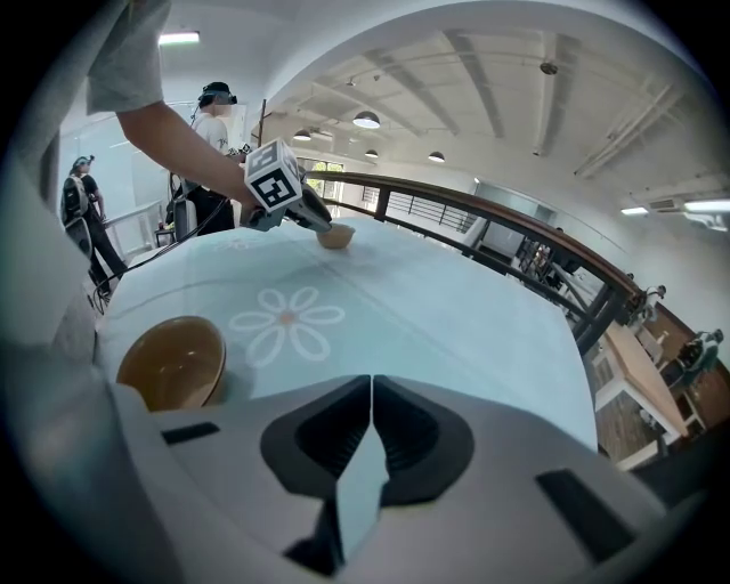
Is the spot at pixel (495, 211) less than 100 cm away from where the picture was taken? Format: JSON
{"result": true}
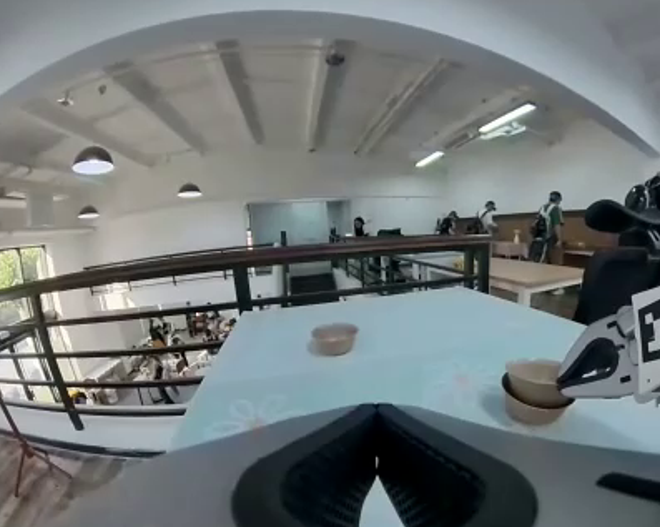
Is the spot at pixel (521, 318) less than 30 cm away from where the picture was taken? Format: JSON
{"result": false}
